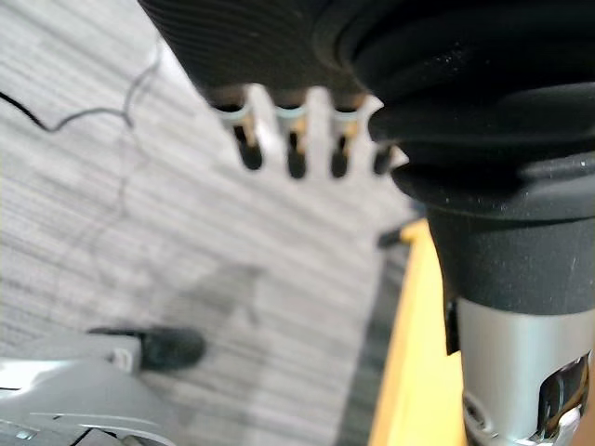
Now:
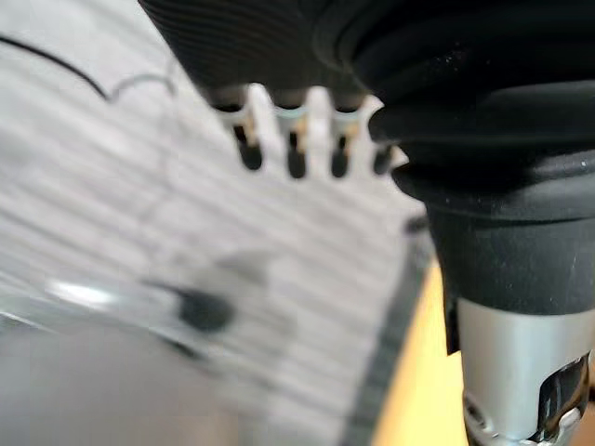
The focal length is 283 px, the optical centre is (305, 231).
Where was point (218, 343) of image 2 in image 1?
[187, 379]
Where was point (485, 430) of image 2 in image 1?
on the gripper
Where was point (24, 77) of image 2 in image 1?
out of view
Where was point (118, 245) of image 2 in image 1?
[72, 283]
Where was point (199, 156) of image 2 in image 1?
[161, 182]
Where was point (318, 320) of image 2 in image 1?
[294, 344]
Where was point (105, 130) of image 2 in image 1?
[56, 160]
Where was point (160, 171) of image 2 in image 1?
[118, 200]
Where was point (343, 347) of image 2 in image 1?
[322, 371]
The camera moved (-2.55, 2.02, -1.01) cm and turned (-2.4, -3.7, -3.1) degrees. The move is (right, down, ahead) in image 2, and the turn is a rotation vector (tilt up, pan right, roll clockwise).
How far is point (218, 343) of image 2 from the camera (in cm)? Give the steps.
Match in image 1: (187, 379)
Lens distortion: small
Without the rotation = (187, 379) rotated by (2.4, 3.7, 3.1) degrees = (203, 355)
Shift in x = 203 − 218 = -15 px
Pixels from centre = 203 − 305 = -102 px
Depth = (focal length × move right − pixels from centre × move ahead) ÷ shift = (283 × (-2.55) − (-102) × (-1.01)) ÷ (-15) = (-721.65 − 103.02) ÷ (-15) = -824.67 ÷ (-15) = 55.0 cm
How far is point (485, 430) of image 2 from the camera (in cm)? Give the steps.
Match in image 1: it moves with the camera, so can't triangulate
Depth by eye ≈ 7.3 cm
